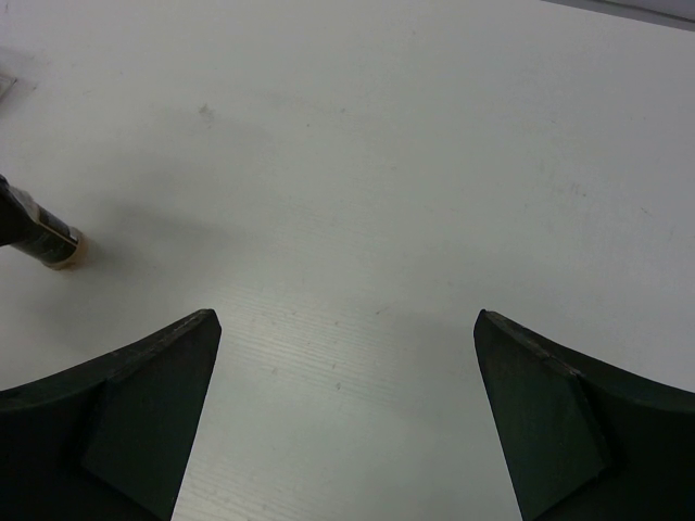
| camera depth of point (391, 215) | 0.391 m |
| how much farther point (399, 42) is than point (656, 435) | 0.403 m |
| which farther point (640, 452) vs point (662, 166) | point (662, 166) |
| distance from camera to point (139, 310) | 0.363 m |
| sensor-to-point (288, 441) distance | 0.325 m |
